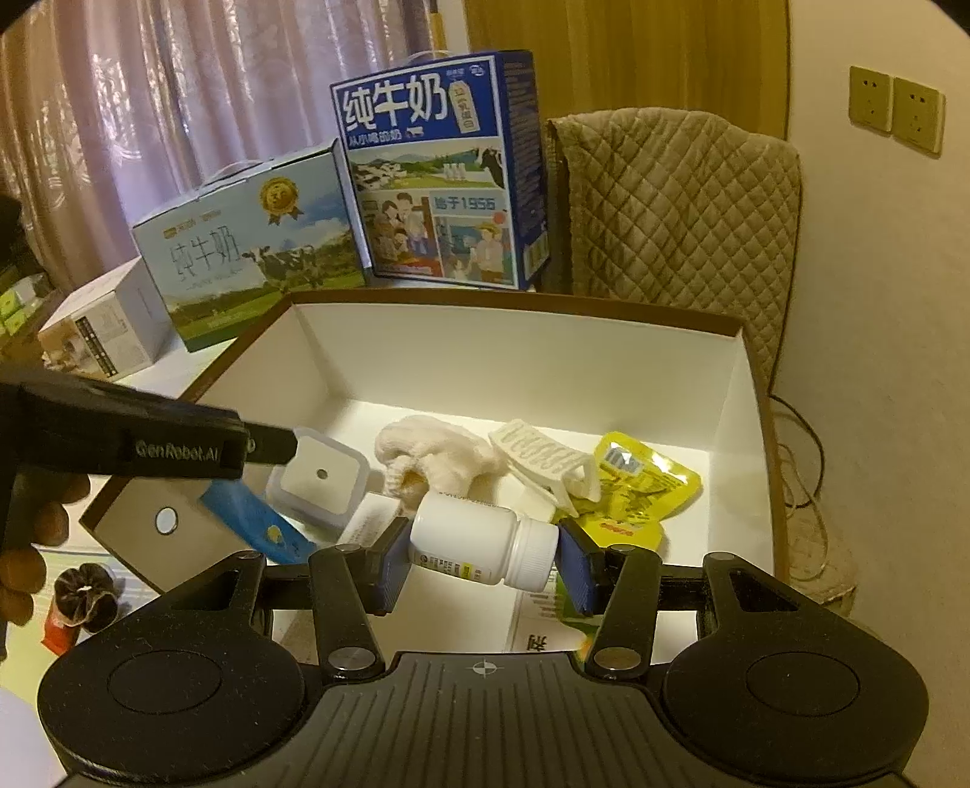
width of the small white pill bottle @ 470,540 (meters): 0.023
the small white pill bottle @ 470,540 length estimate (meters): 0.042
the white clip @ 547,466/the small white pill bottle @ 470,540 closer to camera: small white pill bottle
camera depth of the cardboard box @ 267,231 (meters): 0.461
